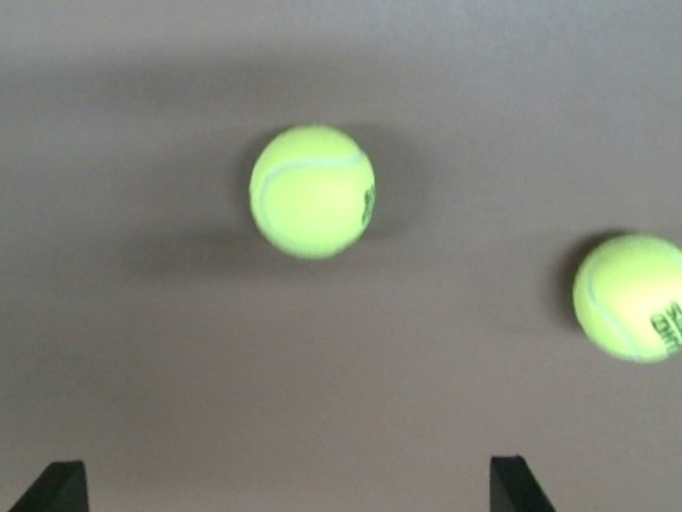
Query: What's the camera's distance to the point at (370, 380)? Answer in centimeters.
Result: 43.9
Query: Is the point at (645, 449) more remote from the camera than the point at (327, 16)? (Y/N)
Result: Y
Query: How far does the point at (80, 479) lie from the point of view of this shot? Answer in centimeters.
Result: 14.8
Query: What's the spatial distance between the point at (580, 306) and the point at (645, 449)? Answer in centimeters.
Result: 13.5
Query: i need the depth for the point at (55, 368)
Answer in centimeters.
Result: 44.3
